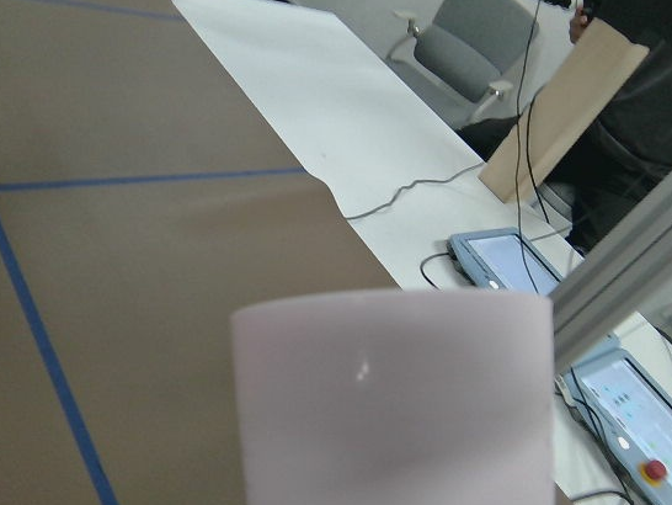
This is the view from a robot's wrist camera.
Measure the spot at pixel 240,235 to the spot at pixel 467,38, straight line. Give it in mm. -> ~2187 millimetres.
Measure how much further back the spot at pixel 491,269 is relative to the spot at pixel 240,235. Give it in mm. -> ~324 millimetres.
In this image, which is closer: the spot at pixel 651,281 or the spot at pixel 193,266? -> The spot at pixel 651,281.
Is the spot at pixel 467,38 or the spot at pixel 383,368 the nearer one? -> The spot at pixel 383,368.
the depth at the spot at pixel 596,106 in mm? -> ~1121 millimetres.
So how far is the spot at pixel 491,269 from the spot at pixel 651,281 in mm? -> ~502 millimetres.
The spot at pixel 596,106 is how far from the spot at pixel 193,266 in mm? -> ~903 millimetres.
